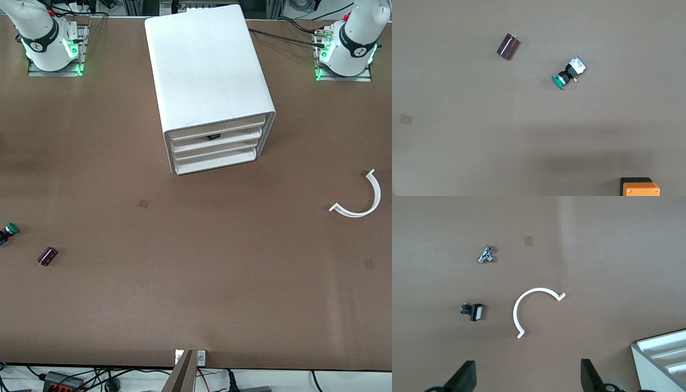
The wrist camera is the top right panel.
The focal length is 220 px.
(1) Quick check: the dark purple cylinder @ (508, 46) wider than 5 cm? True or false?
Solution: false
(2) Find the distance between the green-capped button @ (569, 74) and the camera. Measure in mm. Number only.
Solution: 501
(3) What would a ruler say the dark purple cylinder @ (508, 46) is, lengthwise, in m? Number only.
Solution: 0.053
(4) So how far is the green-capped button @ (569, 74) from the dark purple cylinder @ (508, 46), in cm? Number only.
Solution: 15.0
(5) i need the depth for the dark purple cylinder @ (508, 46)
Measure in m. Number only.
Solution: 0.492
